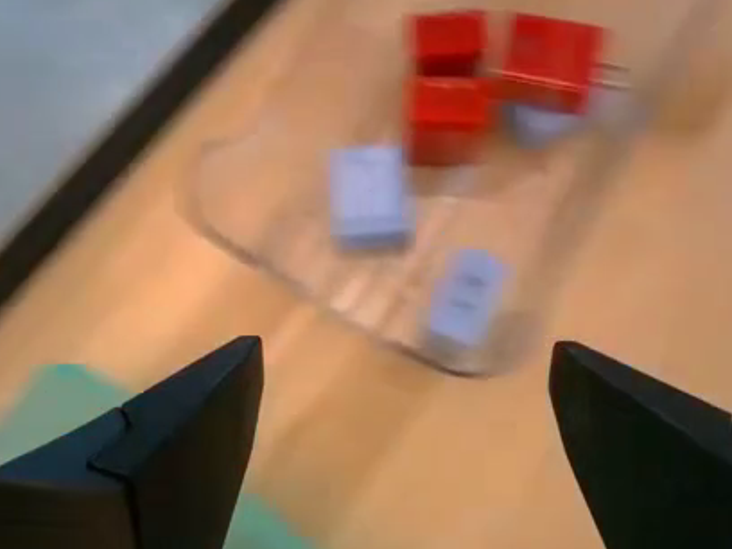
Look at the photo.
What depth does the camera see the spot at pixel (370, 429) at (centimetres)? 33.1 centimetres
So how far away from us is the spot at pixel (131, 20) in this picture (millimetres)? 1404 millimetres
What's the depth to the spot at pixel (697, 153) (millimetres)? 365 millimetres
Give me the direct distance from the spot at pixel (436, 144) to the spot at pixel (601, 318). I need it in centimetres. 14.0 centimetres
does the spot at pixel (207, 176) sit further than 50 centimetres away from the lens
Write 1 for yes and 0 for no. 0
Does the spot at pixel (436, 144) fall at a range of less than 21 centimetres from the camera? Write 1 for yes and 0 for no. 0
